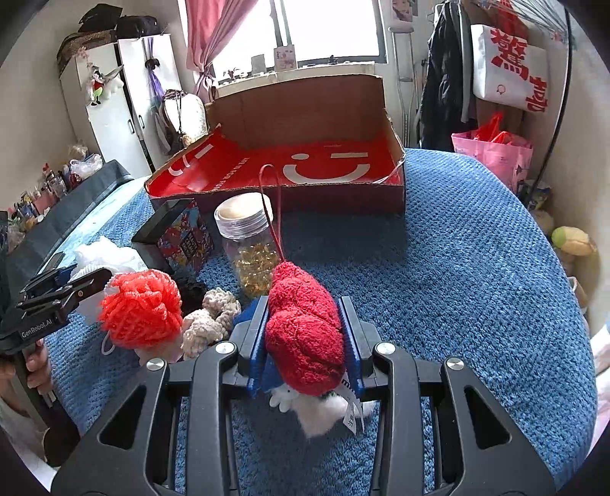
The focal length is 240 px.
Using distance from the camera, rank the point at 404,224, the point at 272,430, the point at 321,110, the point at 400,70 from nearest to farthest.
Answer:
the point at 272,430 → the point at 404,224 → the point at 321,110 → the point at 400,70

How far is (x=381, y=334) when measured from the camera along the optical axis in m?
0.150

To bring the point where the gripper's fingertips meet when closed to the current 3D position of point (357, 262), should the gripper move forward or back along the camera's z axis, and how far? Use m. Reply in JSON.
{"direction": "forward", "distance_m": 0.077}

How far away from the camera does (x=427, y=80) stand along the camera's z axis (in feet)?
2.505

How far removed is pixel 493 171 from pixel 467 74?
43.1cm

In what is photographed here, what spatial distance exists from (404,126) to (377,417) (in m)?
1.897

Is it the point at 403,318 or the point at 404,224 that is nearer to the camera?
the point at 403,318

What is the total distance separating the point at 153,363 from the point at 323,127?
47.1 cm

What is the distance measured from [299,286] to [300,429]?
90 mm

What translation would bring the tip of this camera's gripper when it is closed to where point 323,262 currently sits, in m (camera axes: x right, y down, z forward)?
(0.017, -0.019, 0.083)

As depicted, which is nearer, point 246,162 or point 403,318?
point 403,318

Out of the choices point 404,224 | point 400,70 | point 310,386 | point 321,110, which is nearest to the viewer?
point 310,386

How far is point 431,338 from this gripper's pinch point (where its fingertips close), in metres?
0.094

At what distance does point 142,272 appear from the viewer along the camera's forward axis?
0.446 feet

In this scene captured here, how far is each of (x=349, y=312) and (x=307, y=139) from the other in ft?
1.426

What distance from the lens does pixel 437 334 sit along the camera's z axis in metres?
0.139

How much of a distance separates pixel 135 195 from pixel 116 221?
0.089m

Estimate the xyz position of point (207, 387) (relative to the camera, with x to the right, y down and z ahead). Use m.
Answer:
(-0.029, 0.043, 0.058)

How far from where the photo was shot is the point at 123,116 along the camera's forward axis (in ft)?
3.904

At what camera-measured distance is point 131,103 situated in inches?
47.16

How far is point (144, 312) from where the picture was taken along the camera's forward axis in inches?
4.76

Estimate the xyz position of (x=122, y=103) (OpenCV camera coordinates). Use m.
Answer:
(-1.362, -1.054, 1.144)

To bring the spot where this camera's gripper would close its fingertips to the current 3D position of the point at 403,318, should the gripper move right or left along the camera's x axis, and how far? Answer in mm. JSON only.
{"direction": "right", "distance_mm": 73}

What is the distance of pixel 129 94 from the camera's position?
1.141m

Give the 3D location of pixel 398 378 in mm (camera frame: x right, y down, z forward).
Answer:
(30, 43, 61)

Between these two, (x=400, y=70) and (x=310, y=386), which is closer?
(x=310, y=386)

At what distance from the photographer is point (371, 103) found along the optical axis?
1.225 ft
